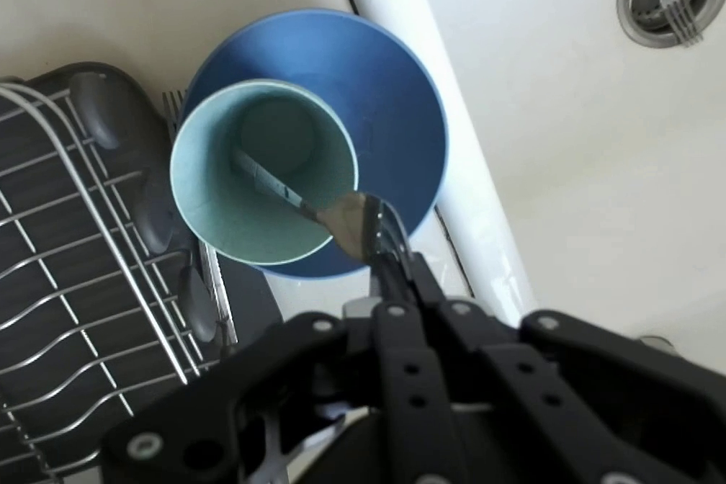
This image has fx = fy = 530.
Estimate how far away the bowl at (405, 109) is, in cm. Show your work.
True size ≈ 15.4 cm
Edge pixels: (221, 42), (446, 156)
Apparent size = sqrt((446 - 221)^2 + (156 - 42)^2) = 252 px
Depth = focal length * true size / apparent size = 530 * 15.4 / 252 = 32.4 cm
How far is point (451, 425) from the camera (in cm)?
8.2
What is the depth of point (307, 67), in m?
0.365
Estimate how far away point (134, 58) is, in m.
0.372
